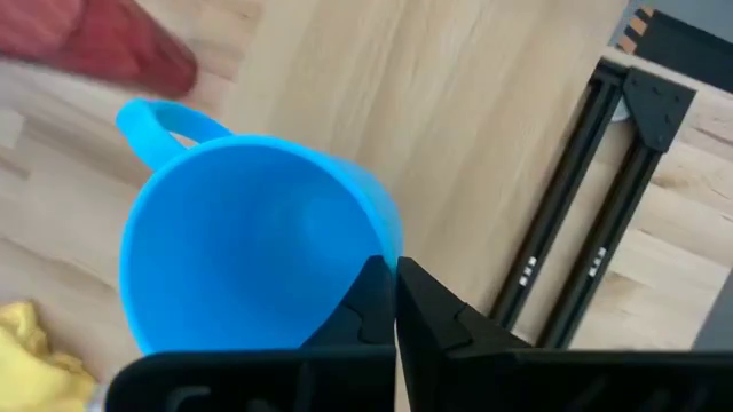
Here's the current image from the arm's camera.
What's the camera's distance to the spot at pixel (257, 292)? Measure in millimeters. Leave out the unit.
=> 157
The spot at pixel (291, 208) — depth? Measure in millimeters. Leave out the unit.
=> 168
Give an estimate of the distance between the handle near (155, 120) and the spot at pixel (291, 208). Measure in millimeters. Leave out the unit.
=> 65
What distance is the spot at pixel (568, 278) from the camera at? Measure in millimeters. Leave out the unit.
=> 366
What distance separates the handle near (155, 120) from the camera? Measure in millimeters. Leave out the unit.
=> 125
How much greater is the camera distance to the spot at pixel (530, 176) than to the spot at pixel (452, 346)? Measure in millimeters. Leave out the unit.
=> 163
camera to the spot at pixel (338, 86) distance pls
Measure in millimeters. Leave out the unit.
=> 228
